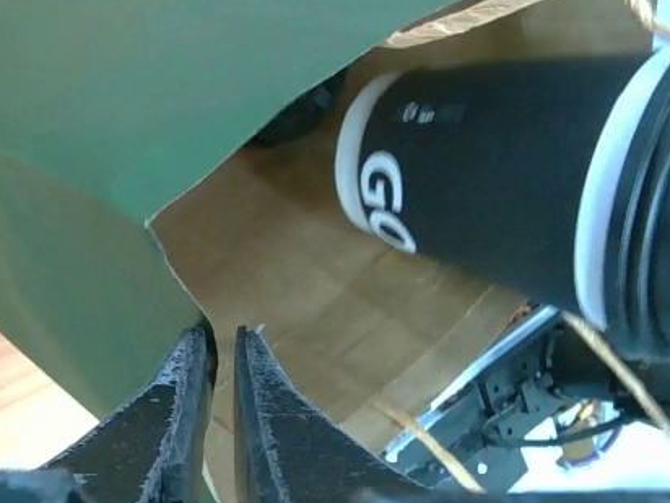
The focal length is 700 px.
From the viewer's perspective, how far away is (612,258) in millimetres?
185

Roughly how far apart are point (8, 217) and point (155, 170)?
0.065 metres

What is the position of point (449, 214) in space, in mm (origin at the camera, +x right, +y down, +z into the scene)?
(34, -11, 224)

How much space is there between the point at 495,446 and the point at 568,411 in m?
0.107

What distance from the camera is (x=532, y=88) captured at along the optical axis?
0.210 meters

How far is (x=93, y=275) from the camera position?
152mm

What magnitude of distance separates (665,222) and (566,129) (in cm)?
3.5

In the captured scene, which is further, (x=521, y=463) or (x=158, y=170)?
(x=521, y=463)

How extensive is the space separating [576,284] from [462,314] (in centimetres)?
6.2

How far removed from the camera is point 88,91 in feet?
0.559

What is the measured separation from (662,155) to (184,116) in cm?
11.2

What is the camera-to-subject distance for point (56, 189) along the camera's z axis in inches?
5.62

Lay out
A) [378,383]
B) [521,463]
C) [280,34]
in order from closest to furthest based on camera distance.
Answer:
[280,34] → [378,383] → [521,463]

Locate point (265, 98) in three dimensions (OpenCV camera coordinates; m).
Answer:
(-0.015, -0.032, 0.147)

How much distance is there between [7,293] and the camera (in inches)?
8.36

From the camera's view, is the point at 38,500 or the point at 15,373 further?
the point at 15,373

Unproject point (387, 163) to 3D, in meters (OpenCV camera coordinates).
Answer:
(0.016, -0.029, 0.238)

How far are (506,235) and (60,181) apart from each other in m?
0.125

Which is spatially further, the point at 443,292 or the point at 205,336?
the point at 443,292

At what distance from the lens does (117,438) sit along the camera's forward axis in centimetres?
8.5

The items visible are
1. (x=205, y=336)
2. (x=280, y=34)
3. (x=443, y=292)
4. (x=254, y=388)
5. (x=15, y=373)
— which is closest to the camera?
(x=254, y=388)

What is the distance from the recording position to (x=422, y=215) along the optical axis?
23.3 centimetres

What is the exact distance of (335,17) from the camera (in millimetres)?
173
